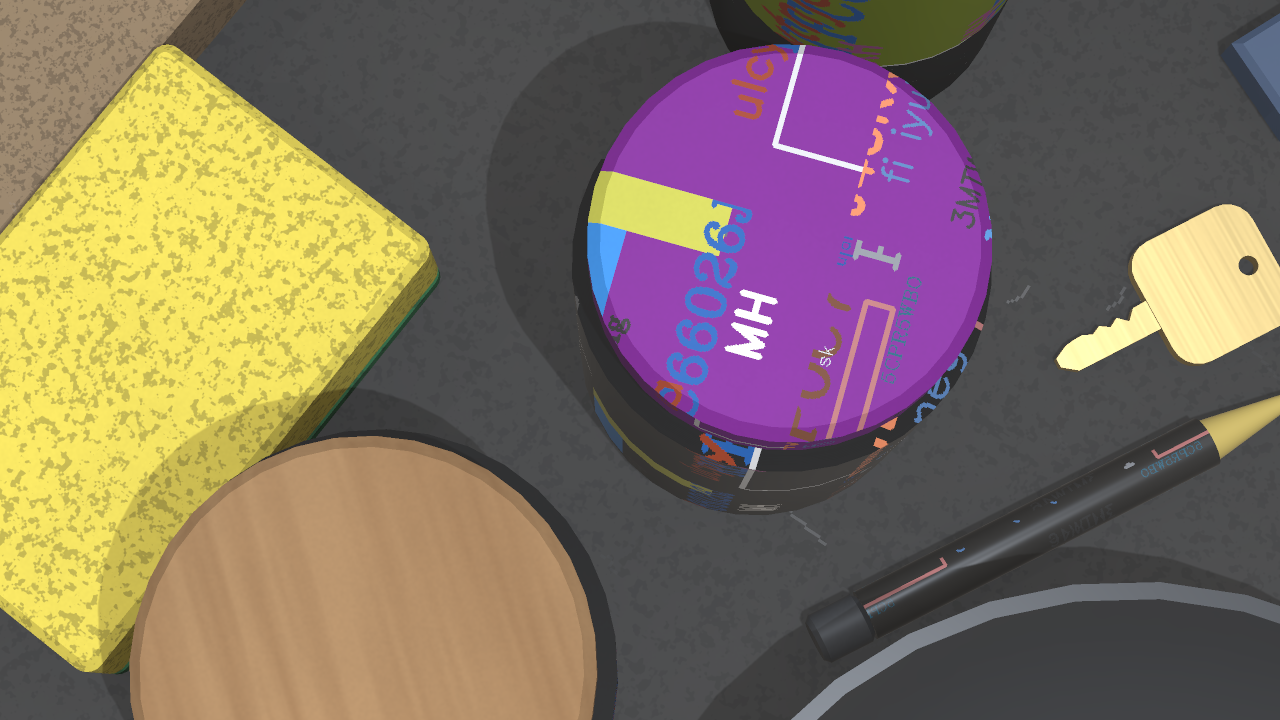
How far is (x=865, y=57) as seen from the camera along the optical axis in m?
0.437

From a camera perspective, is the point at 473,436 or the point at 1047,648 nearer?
the point at 1047,648

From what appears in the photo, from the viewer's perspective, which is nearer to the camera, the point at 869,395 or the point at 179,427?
the point at 869,395

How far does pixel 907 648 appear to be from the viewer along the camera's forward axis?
0.417 metres

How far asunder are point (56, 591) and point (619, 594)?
0.108 m

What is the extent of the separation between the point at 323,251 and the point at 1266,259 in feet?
0.613

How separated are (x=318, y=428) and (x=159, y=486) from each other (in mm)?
39

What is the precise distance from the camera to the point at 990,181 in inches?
18.94

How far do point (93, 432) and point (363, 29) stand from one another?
0.335 feet

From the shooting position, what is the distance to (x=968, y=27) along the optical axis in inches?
17.05

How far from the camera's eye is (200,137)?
450mm

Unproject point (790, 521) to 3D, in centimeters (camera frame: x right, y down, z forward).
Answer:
(3.0, 3.2, 47.1)

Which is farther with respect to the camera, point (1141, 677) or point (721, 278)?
point (1141, 677)

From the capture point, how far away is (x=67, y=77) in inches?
18.03

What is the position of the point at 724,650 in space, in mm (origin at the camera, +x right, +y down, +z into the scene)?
(17, 57, 467)

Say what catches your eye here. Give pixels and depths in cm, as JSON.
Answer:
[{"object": "key", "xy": [1193, 293], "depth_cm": 47.4}, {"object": "pen", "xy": [1033, 530], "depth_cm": 46.0}]

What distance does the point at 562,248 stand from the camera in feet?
1.569

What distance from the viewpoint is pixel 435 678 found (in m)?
0.371
